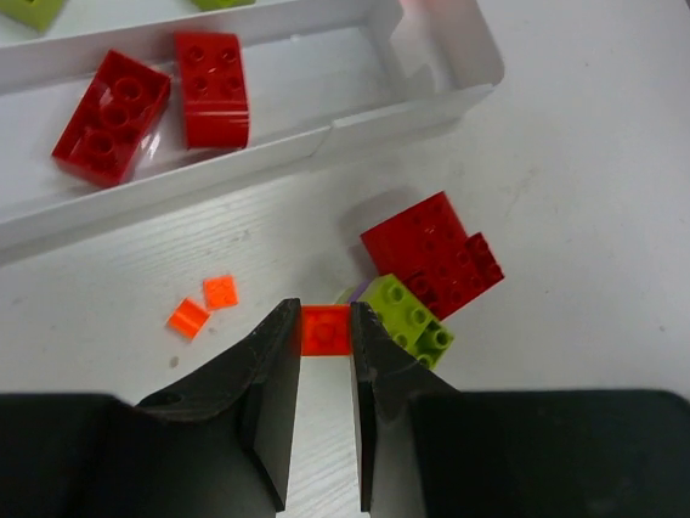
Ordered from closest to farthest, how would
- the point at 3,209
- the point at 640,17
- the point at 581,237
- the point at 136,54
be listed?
1. the point at 3,209
2. the point at 136,54
3. the point at 581,237
4. the point at 640,17

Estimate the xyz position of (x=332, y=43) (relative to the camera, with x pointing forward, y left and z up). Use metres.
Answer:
(0.308, 0.008, 0.140)

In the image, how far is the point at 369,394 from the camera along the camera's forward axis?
79mm

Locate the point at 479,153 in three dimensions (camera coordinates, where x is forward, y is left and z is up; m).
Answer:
(0.340, -0.096, 0.075)

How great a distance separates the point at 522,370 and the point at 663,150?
25.8cm

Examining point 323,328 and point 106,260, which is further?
point 106,260

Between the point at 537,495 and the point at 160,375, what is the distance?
0.241 meters

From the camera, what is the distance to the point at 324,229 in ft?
0.942

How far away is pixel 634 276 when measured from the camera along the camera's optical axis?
374mm

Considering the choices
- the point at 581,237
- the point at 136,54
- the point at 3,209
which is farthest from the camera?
the point at 581,237

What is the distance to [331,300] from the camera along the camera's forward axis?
28.0 cm

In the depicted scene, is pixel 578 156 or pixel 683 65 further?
pixel 683 65

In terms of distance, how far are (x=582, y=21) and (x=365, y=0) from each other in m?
0.231

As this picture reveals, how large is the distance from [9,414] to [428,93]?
290mm

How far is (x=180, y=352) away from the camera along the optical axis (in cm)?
24.6

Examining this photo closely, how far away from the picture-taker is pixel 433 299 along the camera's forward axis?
26.0cm

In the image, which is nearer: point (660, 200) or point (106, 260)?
point (106, 260)

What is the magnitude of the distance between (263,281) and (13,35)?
0.586 ft

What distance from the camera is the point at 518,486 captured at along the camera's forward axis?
3.0 cm

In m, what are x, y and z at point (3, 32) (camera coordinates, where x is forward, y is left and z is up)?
(0.242, 0.174, 0.115)

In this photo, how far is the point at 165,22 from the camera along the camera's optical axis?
240 millimetres

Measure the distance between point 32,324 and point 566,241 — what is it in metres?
0.344

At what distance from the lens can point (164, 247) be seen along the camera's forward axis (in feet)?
0.830
